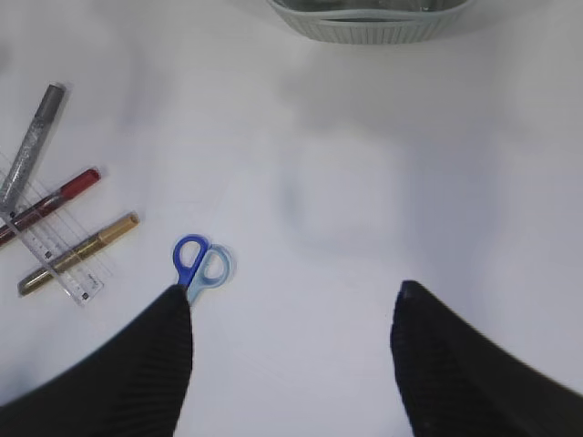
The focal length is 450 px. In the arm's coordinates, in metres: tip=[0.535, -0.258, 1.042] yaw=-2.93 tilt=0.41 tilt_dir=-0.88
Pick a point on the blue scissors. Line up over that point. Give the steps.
Blue scissors: at (200, 263)
Where the gripper would land: (342, 211)
Offset right in the picture ~ -0.119 m
Offset up in the picture ~ -0.045 m
Picture right, in the arm's axes = (cos(yaw), sin(yaw)) = (cos(-2.93), sin(-2.93)) = (-0.978, -0.210)
Picture up, in the arm's axes = (-sin(yaw), cos(yaw)) = (0.210, -0.978)
Move = offset right * picture right + offset up * picture up = -0.119 * (-0.978, -0.210) + (-0.045) * (0.210, -0.978) = (0.107, 0.069) m
New position = tip + move = (0.535, -0.258) + (0.107, 0.069) = (0.642, -0.189) m
Length of the move = sqrt(0.107**2 + 0.069**2) = 0.127 m
Lined up to begin with (within 0.02 m)? 0.127 >= 0.02, so no
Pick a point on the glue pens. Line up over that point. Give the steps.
Glue pens: at (80, 254)
Where the gripper would land: (342, 211)
Offset right in the picture ~ -0.228 m
Offset up in the picture ~ -0.040 m
Picture right, in the arm's axes = (cos(yaw), sin(yaw)) = (cos(-2.93), sin(-2.93)) = (-0.978, -0.210)
Picture up, in the arm's axes = (-sin(yaw), cos(yaw)) = (0.210, -0.978)
Move = offset right * picture right + offset up * picture up = -0.228 * (-0.978, -0.210) + (-0.040) * (0.210, -0.978) = (0.215, 0.087) m
New position = tip + move = (0.535, -0.258) + (0.215, 0.087) = (0.750, -0.171) m
Length of the move = sqrt(0.215**2 + 0.087**2) = 0.232 m
Lined up to begin with (within 0.02 m)? 0.232 >= 0.02, so no
